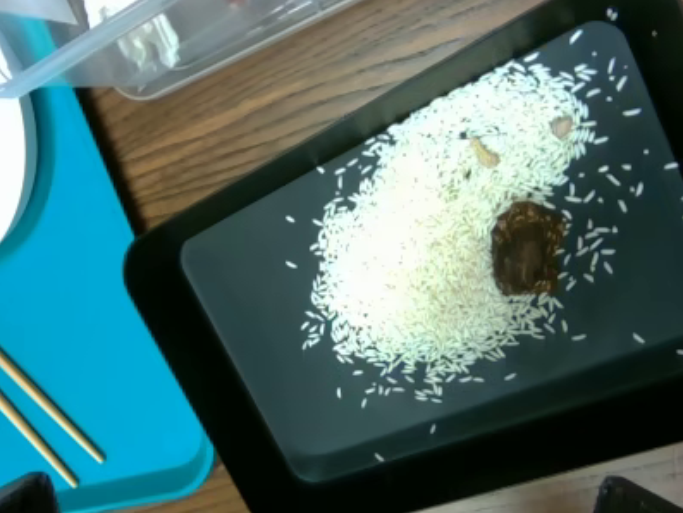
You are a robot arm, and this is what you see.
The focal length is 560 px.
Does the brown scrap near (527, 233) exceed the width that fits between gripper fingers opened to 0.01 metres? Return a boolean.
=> true
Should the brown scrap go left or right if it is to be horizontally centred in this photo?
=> left
